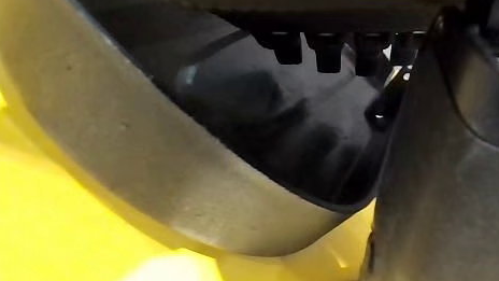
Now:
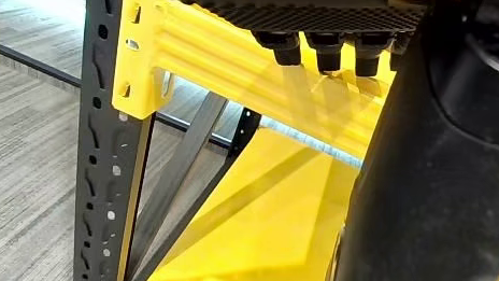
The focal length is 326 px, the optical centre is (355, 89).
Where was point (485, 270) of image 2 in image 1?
on the gripper
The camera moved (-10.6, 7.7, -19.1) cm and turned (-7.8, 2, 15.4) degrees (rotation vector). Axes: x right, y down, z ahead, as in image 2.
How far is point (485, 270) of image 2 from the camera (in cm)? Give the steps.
In image 1: it moves with the camera, so can't triangulate
Depth by eye ≈ 7.2 cm
